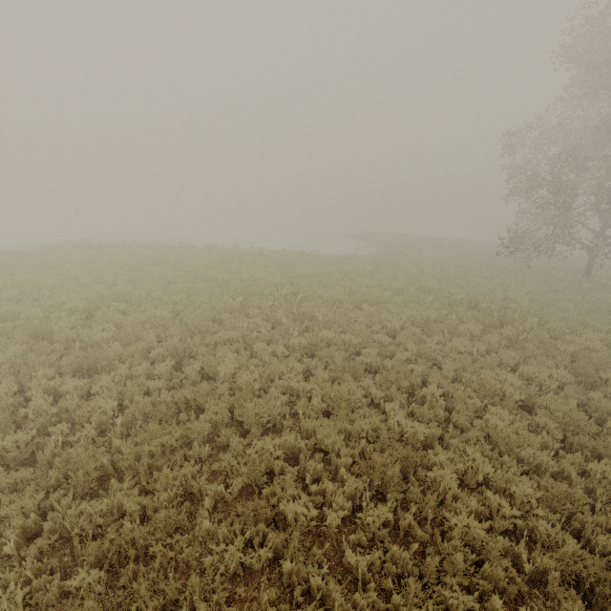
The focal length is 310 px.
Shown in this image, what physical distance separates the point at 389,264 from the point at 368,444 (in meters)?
17.2

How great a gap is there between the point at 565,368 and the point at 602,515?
6251 millimetres

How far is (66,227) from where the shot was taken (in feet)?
95.8

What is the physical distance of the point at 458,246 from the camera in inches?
1294

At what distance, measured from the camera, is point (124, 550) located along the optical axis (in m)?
4.00

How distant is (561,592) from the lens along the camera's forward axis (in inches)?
151

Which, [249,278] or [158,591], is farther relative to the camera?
[249,278]

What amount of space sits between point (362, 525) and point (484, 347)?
788 cm

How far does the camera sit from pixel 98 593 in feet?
12.5

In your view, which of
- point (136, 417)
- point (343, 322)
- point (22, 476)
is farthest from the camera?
point (343, 322)

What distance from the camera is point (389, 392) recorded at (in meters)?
7.77

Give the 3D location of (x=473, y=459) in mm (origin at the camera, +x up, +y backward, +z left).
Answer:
(-3001, -5945, -3261)

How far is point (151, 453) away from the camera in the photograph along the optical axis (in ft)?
18.5

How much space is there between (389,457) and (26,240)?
28.7m

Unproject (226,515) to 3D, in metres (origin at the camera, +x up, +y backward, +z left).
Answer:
(-3.31, -4.82, 1.24)

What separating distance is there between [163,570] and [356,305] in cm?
1109

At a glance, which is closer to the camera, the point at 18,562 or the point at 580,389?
the point at 18,562

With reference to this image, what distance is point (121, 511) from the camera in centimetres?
466

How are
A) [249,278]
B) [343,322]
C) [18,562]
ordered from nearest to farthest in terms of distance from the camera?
[18,562] → [343,322] → [249,278]

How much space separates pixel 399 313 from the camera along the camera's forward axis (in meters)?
13.1

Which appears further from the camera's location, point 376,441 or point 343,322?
point 343,322

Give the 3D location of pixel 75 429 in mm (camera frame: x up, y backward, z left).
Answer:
(-2482, -6133, 4609)
